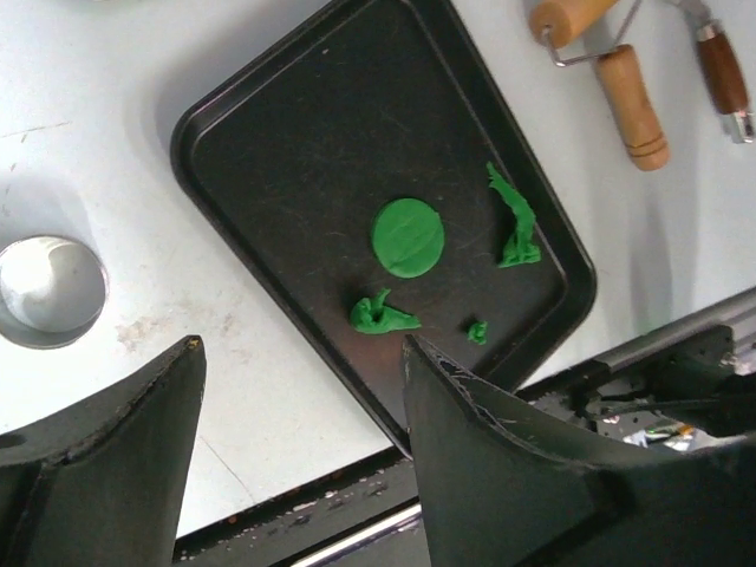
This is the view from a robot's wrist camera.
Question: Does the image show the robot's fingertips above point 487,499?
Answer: yes

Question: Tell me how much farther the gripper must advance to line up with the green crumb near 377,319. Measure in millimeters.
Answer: 150 mm

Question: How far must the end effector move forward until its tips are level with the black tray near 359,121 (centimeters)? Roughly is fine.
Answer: 26 cm

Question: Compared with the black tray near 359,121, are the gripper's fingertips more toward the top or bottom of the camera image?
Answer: bottom

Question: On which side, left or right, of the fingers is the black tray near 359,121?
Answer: right

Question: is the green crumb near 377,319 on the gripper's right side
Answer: yes

